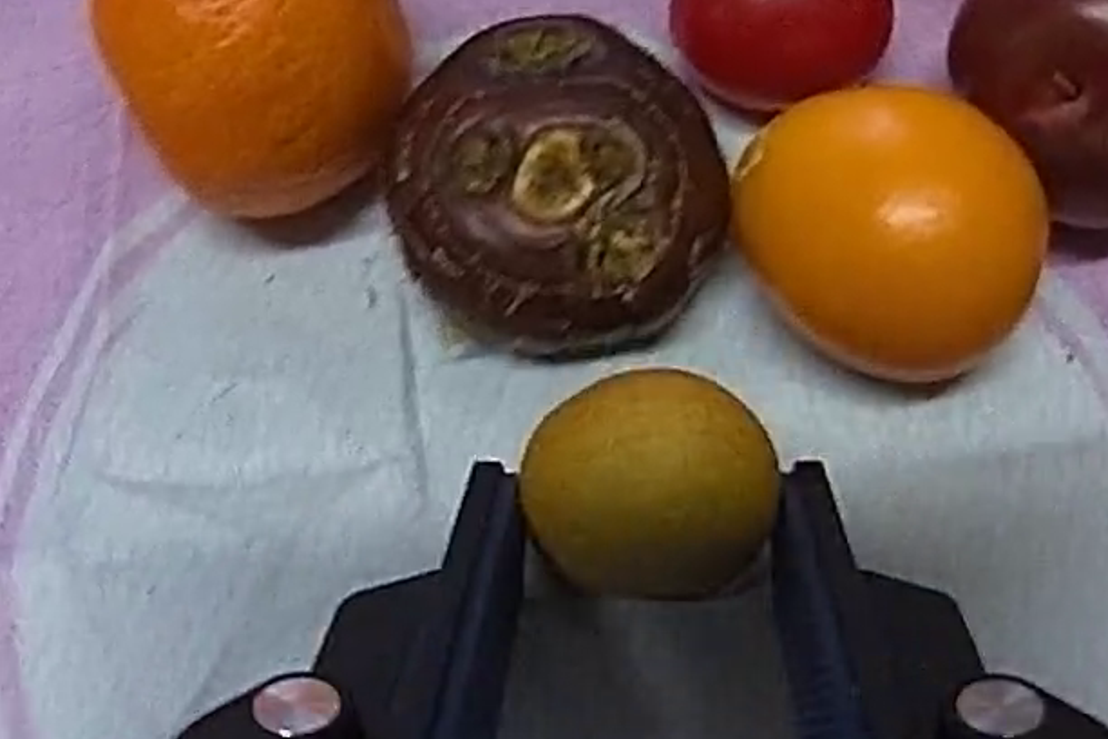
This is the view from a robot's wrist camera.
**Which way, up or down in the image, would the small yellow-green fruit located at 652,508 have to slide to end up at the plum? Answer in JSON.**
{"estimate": "up"}

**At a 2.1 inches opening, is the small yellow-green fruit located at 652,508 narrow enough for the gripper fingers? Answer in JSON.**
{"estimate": true}

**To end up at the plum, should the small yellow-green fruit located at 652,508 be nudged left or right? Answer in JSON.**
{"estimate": "right"}

